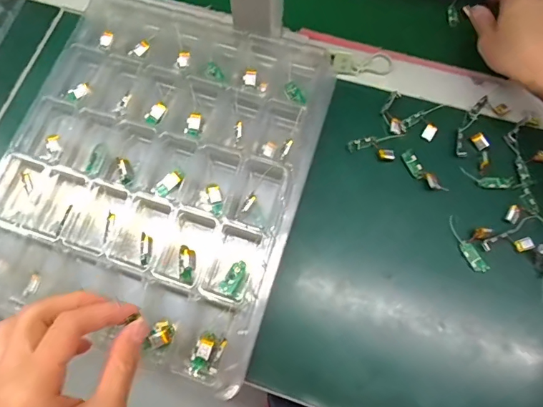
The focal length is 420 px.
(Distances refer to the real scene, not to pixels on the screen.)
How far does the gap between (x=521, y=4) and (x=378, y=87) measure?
13.9cm

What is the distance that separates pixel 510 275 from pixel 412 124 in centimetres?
15.8

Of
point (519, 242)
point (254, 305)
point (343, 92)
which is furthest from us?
point (343, 92)

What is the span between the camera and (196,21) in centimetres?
38.2

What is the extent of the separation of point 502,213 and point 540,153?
0.071 metres

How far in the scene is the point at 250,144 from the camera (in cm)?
37.4

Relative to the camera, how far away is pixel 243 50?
1.269 feet

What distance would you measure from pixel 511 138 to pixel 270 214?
0.241 meters

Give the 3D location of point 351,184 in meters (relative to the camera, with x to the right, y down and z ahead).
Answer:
(0.076, -0.019, 0.403)

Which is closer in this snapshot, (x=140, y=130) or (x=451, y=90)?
(x=140, y=130)

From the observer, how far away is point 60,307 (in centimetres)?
24.6

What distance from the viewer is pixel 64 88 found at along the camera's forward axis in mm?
378

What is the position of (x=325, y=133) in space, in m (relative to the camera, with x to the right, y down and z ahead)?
(0.052, -0.068, 0.404)

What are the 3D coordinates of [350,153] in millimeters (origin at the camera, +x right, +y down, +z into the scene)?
(76, -48, 403)

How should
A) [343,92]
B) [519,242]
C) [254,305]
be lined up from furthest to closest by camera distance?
1. [343,92]
2. [519,242]
3. [254,305]

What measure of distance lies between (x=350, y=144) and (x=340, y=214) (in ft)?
0.220

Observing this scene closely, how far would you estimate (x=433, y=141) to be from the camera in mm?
404

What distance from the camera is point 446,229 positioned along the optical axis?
38.1cm

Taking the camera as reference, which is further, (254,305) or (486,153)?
(486,153)

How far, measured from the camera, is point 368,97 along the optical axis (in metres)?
0.422

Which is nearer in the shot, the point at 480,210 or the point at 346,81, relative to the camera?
the point at 480,210

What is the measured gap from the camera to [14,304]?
33.0cm
